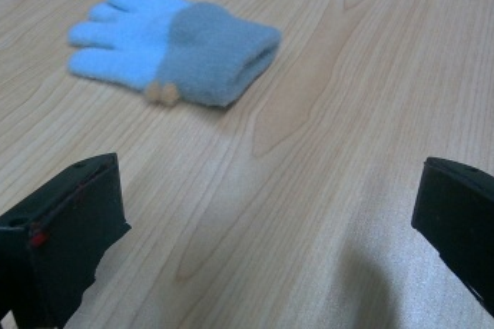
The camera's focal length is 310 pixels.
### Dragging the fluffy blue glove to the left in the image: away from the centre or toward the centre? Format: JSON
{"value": "away from the centre"}

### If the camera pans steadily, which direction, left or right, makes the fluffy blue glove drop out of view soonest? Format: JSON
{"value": "right"}

